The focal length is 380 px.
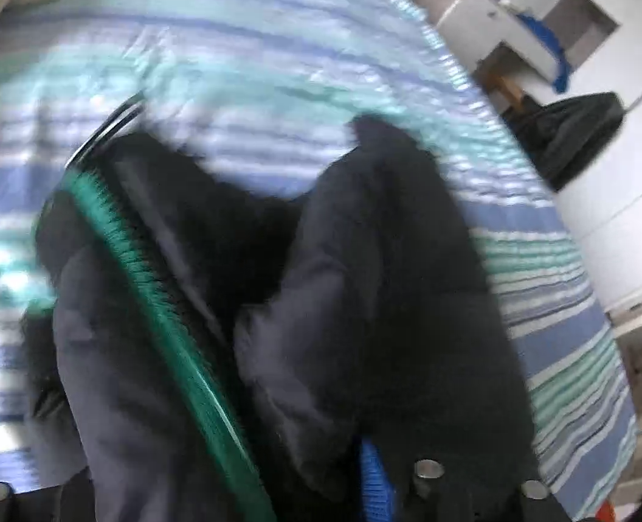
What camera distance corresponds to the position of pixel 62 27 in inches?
13.07

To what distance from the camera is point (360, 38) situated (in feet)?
2.252

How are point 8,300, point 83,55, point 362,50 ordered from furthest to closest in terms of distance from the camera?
1. point 362,50
2. point 83,55
3. point 8,300

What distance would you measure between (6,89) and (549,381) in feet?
2.504

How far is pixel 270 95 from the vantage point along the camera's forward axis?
17.13 inches

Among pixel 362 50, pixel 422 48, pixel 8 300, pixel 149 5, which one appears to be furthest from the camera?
pixel 422 48

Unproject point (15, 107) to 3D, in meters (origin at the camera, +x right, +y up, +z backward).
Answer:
(-0.277, 0.160, -0.248)

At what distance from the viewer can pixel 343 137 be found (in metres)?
0.463

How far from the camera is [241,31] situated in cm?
49.1

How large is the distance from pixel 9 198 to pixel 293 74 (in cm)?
40.0

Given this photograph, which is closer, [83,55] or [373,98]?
[83,55]

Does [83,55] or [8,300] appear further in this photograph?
[83,55]

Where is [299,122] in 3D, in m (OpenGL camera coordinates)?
(-0.022, 0.167, -0.432)

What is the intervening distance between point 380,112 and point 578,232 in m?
2.176

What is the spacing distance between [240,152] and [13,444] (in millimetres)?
320

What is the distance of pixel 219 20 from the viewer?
0.484 m

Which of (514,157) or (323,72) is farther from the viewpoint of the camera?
(514,157)

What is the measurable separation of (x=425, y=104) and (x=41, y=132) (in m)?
0.612

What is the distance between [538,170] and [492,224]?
1.581 metres

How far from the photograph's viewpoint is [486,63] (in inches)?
69.14

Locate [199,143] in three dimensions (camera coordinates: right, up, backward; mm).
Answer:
(-113, 116, -338)

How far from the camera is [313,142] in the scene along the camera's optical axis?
1.396ft

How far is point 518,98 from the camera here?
1761 mm
